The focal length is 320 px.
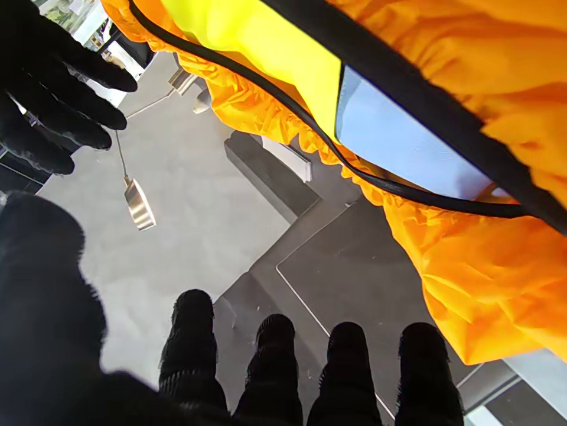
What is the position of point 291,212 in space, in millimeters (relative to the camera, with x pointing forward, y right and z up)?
(702, 17, 0)

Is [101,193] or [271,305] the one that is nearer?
[271,305]

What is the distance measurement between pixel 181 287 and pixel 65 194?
59.6 centimetres

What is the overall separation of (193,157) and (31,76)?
632 mm

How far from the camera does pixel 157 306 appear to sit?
71.2 centimetres

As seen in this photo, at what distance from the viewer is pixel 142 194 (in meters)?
0.892

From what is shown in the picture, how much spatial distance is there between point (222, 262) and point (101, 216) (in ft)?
1.464

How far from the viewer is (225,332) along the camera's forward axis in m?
0.630

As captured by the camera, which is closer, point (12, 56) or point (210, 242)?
point (12, 56)

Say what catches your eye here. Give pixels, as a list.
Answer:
- cover [537, 88]
- backpack [390, 130]

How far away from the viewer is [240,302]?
0.648 metres

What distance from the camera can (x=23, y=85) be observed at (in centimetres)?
25.1

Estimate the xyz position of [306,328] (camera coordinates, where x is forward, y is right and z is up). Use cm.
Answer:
(57.0, 4.2, -20.5)

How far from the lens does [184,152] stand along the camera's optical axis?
2.956ft

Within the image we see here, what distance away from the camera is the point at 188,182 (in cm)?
85.1

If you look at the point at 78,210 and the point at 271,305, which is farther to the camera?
the point at 78,210

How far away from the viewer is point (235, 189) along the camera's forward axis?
0.786 meters

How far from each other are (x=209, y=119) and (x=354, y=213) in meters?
0.523
